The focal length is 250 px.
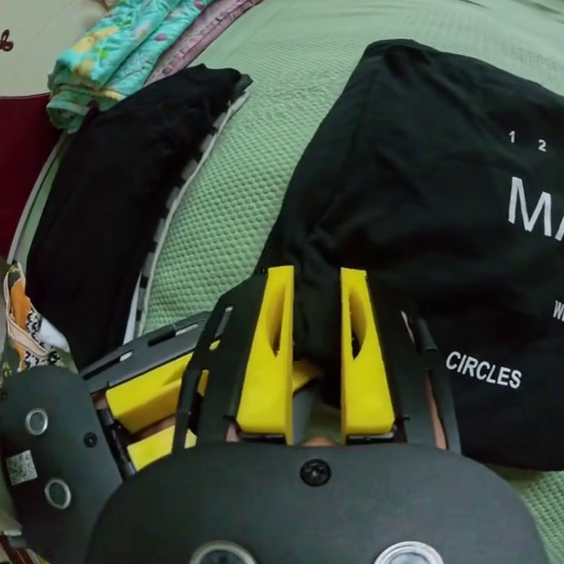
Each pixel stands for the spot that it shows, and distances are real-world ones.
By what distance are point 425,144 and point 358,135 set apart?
0.054 metres

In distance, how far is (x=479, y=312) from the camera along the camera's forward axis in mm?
129

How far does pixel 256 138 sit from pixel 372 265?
0.187 metres

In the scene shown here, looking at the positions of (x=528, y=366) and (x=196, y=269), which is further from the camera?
(x=196, y=269)

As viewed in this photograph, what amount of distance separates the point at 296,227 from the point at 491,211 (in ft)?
0.461

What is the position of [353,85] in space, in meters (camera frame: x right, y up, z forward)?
(0.063, 0.193, 0.197)

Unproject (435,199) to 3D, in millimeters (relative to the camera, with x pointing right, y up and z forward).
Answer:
(105, 58, 149)

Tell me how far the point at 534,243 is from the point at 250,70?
16.40 inches

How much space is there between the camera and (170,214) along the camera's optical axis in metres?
0.258

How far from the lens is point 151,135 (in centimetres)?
22.9

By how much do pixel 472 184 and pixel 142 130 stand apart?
1.074 feet

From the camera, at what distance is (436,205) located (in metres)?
0.148

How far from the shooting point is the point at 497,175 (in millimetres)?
132

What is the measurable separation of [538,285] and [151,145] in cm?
35.7

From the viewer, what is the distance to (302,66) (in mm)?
262

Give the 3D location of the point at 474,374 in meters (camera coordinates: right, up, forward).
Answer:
(0.123, -0.062, 0.128)

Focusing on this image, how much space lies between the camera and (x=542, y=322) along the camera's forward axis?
11.1 cm

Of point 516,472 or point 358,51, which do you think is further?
point 358,51

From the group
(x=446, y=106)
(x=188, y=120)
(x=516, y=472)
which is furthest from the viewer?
(x=188, y=120)

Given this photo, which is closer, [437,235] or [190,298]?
[437,235]

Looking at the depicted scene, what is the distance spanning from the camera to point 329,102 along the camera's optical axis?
0.223m

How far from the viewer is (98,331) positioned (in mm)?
235

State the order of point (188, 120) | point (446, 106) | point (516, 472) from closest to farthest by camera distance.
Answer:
point (516, 472) < point (446, 106) < point (188, 120)
